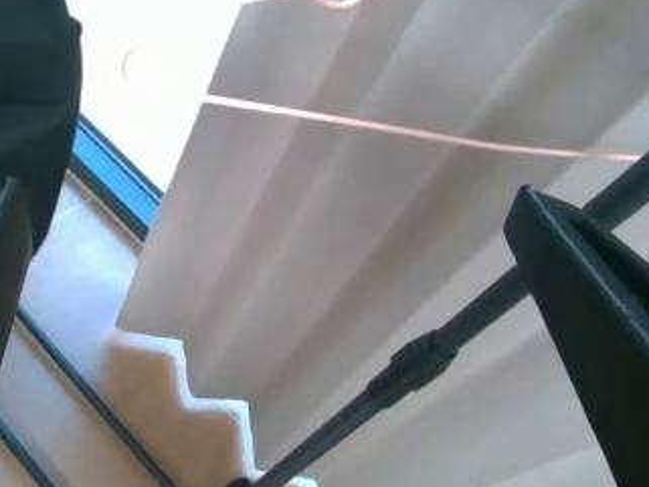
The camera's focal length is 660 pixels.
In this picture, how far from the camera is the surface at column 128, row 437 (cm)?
118.7 centimetres.
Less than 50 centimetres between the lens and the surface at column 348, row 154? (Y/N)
N.
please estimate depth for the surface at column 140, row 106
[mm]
1374 millimetres.
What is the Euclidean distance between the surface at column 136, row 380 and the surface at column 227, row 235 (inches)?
16.9 inches.
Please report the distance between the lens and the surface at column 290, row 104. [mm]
815 millimetres.
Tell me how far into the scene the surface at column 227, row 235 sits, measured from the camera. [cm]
103.4 centimetres.
